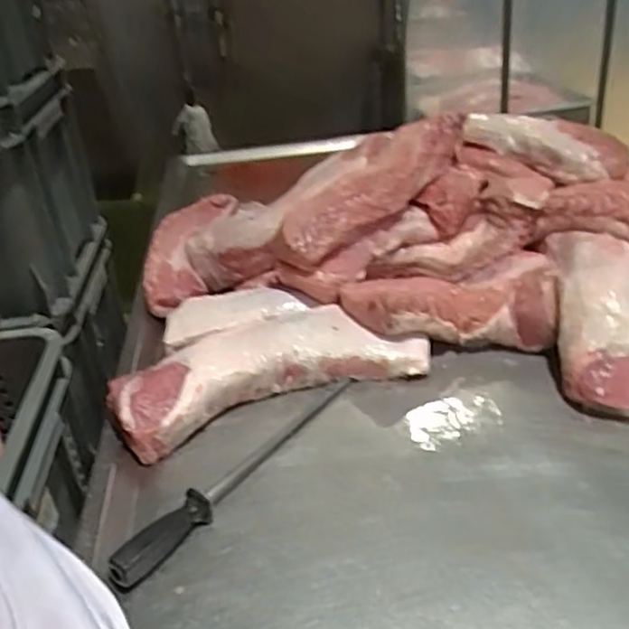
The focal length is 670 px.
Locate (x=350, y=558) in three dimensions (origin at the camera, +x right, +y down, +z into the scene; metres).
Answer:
(0.036, 0.249, 0.681)

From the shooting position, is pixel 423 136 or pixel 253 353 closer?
pixel 253 353

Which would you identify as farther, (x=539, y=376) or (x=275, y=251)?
(x=275, y=251)

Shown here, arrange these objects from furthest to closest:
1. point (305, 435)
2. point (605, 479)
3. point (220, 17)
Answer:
point (220, 17) > point (305, 435) > point (605, 479)

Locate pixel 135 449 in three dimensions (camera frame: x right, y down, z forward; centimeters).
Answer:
(-21.6, 16.2, 80.4)

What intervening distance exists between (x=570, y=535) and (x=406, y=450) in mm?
212

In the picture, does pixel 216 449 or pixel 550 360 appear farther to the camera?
pixel 550 360

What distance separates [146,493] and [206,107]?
1655mm

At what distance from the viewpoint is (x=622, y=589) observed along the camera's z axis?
24.83 inches

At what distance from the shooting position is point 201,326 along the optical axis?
99.0 centimetres

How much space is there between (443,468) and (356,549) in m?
0.161

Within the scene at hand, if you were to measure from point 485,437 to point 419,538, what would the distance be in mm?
202

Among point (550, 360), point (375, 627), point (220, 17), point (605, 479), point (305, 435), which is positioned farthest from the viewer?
point (220, 17)

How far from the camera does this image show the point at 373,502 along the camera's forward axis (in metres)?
0.741

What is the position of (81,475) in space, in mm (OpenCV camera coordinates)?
(-278, 193, 798)

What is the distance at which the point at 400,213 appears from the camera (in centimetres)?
102.8

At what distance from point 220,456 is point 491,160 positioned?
0.693m

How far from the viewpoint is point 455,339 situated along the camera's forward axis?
3.202 feet

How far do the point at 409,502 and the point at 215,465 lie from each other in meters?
0.233

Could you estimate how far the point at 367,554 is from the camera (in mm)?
685

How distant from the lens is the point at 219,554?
694 millimetres

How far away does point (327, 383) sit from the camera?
36.45 inches

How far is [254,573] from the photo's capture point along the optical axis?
673 mm
